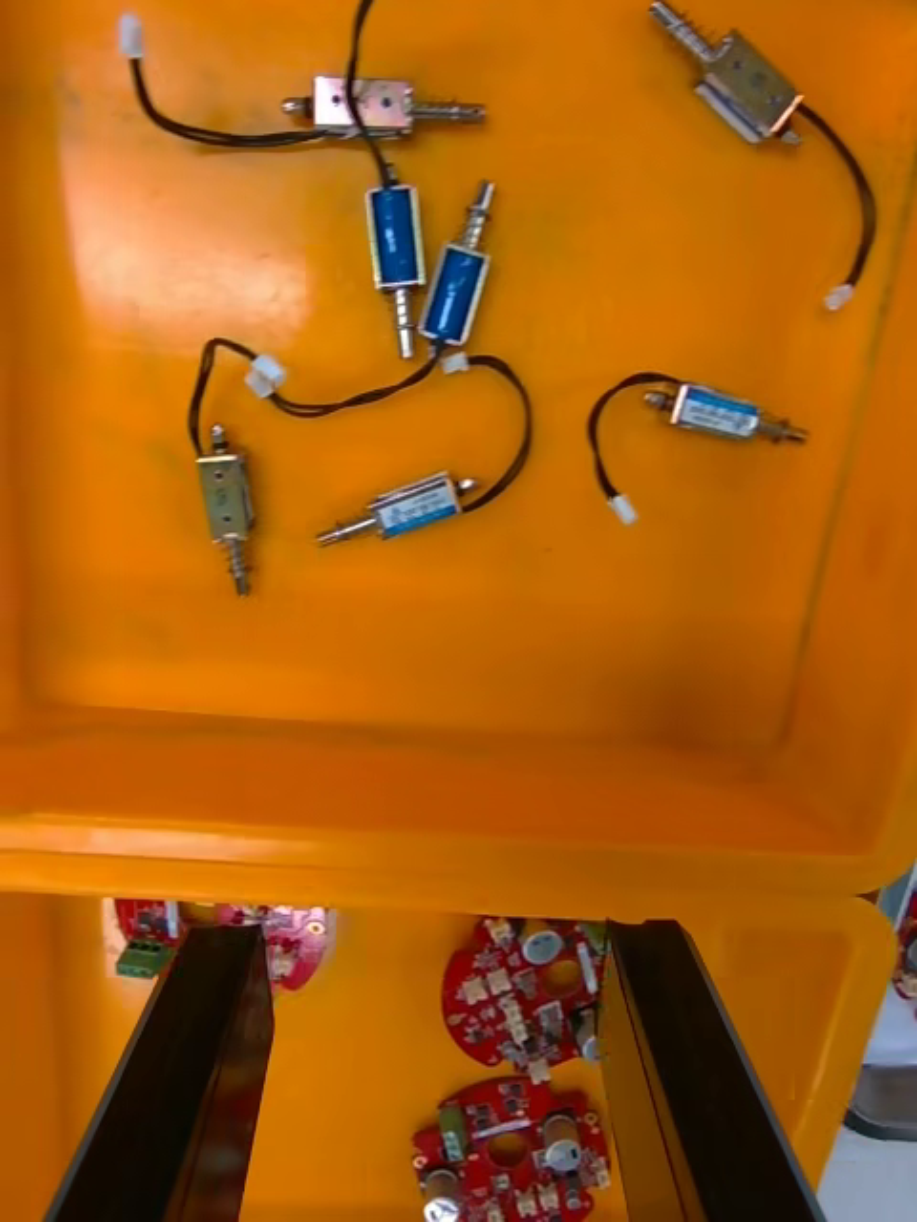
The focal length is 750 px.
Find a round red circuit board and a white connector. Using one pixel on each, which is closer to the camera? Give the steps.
Round red circuit board: at (497, 1152), depth ≈ 35.6 cm
White connector: at (266, 375), depth ≈ 25.6 cm
Depths: 25.6 < 35.6
Closer to the camera: white connector
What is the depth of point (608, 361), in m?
0.26
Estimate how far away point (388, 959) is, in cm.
32.7
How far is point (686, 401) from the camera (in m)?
0.25
